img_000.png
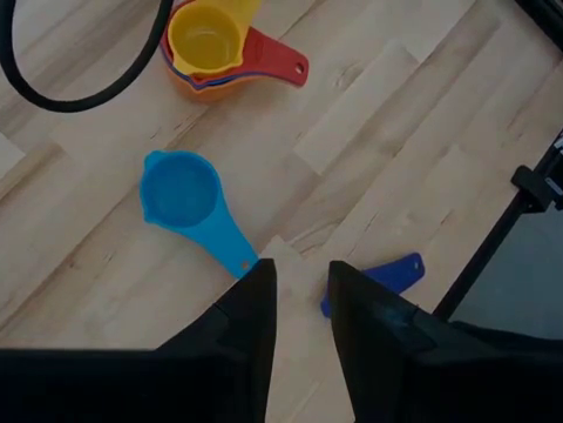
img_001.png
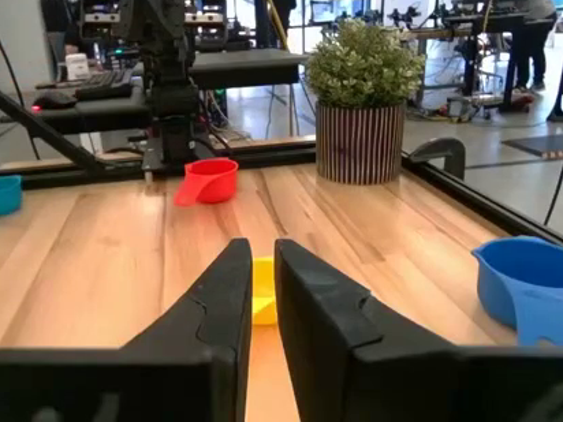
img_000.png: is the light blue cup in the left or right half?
left
